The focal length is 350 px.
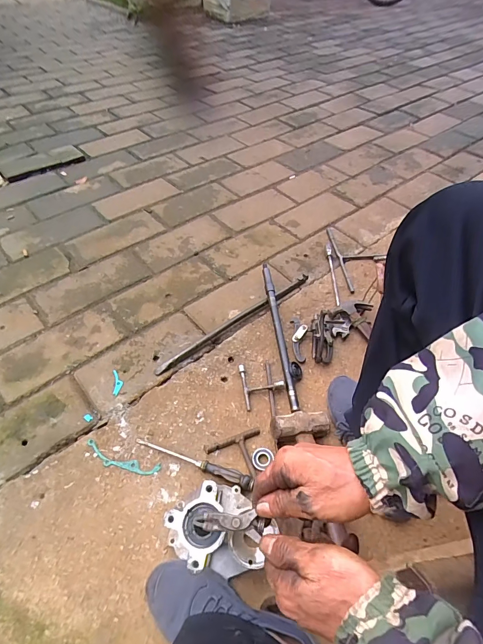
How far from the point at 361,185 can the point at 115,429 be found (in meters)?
1.468

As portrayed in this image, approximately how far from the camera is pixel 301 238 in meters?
1.233

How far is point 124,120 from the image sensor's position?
6.412ft

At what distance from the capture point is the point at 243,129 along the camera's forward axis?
7.360 ft

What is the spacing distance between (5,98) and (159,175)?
129.7 centimetres

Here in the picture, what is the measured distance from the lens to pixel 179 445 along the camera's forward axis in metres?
0.695

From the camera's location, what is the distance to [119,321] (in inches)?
34.97

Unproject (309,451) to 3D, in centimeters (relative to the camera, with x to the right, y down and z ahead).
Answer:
(6.3, 12.0, 32.1)

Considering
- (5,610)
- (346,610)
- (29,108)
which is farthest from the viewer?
(29,108)

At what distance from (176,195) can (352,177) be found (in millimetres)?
871

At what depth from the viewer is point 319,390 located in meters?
0.796

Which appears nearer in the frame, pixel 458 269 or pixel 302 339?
pixel 458 269

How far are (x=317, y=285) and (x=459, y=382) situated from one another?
0.760 m

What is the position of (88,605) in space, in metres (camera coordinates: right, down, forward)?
(-0.238, 0.440, 0.533)

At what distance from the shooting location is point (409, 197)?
1531 millimetres

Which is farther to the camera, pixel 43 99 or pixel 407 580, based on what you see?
pixel 43 99

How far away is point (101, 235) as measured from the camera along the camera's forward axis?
1122 millimetres

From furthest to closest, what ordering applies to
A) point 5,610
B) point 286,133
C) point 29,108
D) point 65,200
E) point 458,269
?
point 286,133
point 29,108
point 65,200
point 5,610
point 458,269

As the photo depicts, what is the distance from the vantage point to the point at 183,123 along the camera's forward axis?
6.720 feet

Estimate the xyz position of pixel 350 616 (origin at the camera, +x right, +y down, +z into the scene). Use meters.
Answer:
(0.076, 0.205, 0.242)

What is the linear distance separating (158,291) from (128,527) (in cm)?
58.2

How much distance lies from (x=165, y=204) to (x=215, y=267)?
1.360ft

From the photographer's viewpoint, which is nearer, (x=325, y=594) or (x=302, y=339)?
(x=325, y=594)
